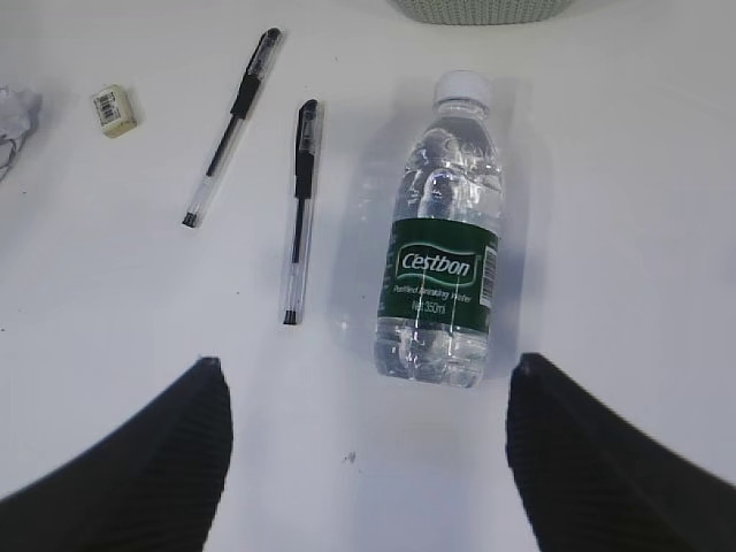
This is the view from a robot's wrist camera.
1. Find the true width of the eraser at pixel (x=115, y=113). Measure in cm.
Approximately 2.4 centimeters.
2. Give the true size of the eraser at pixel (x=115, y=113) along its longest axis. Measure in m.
It's about 0.035 meters long.
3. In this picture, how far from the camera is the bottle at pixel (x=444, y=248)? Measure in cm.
It's roughly 28.6 centimeters from the lens.
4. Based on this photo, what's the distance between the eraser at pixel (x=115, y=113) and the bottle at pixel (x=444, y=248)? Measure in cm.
Roughly 26.2 centimeters.
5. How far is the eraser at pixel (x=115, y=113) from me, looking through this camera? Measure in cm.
Its depth is about 39.8 centimeters.
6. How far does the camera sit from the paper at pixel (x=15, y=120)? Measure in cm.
Somewhere near 42.9 centimeters.
